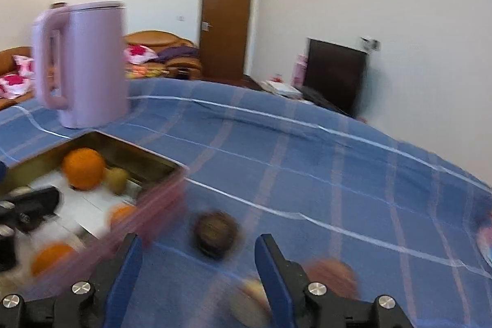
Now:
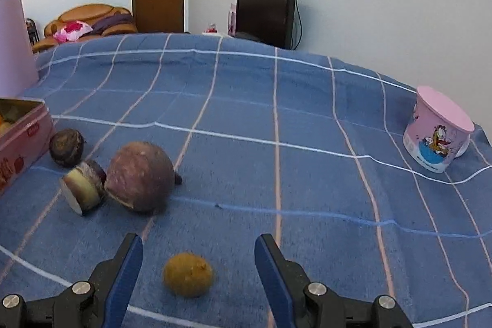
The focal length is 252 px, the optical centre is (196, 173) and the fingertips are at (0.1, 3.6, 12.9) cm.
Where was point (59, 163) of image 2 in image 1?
[207, 253]
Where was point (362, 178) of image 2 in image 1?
[459, 287]
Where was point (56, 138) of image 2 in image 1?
[205, 221]
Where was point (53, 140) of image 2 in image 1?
[201, 222]
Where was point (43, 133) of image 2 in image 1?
[180, 207]
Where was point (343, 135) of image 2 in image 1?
[441, 238]
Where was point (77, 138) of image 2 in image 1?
[234, 228]
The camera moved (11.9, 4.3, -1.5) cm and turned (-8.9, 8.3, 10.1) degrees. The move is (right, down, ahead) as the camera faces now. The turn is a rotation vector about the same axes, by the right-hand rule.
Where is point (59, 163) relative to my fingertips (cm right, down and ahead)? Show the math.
Match in image 1: (207, 253)
Lens distortion: too large to triangulate
Estimated depth ≈ 21.3 cm
Right of the camera ≈ -13.0 cm
Down from the camera ≈ -1.0 cm
From the fingertips = (right, down, depth) − fingertips = (-13.0, -1.0, 21.3) − (0.1, 3.6, 12.9) = (-13.1, -4.6, 8.4) cm
Is that point where the fingertips would close? no
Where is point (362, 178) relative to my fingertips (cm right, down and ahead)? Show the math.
Match in image 1: (459, 287)
Lens distortion: too large to triangulate
Estimated depth ≈ 20.4 cm
Right of the camera ≈ 16.0 cm
Down from the camera ≈ 0.4 cm
From the fingertips = (right, down, depth) − fingertips = (16.0, 0.4, 20.4) − (0.1, 3.6, 12.9) = (15.9, -3.2, 7.5) cm
Is that point where the fingertips would close? no
